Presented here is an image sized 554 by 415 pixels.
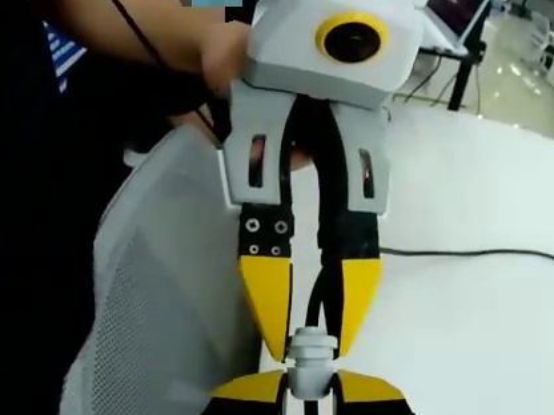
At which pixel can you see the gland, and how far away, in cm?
(312, 362), 10.4 cm

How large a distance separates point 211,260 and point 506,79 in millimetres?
3632

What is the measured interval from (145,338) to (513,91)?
11.463 ft

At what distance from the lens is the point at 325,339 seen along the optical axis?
10.7 cm

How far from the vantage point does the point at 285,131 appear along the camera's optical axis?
5.00 inches

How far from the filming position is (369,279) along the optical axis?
0.118m

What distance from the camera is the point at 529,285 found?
275 millimetres

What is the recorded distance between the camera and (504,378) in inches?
8.32

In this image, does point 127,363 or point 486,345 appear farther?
point 486,345

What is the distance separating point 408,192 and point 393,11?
35.0cm

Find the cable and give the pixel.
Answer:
(316, 291)

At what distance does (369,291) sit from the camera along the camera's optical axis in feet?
0.385

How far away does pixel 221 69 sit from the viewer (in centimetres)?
15.3

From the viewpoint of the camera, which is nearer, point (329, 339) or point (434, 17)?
point (329, 339)

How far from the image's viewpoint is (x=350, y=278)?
117mm

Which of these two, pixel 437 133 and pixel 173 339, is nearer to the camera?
pixel 173 339

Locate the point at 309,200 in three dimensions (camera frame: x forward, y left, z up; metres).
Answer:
(0.400, -0.046, 0.011)

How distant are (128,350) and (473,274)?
414mm

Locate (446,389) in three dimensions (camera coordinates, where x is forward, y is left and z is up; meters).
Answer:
(0.224, -0.189, -0.200)
